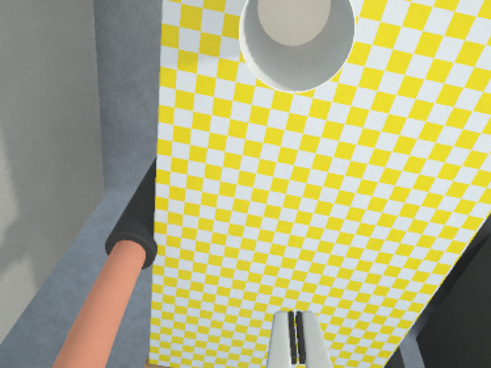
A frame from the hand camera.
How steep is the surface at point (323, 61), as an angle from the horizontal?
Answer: Around 89°
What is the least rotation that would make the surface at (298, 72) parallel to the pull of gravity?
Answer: Around 1°
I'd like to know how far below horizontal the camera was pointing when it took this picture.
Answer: Around 58°
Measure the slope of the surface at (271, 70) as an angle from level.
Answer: Around 89°
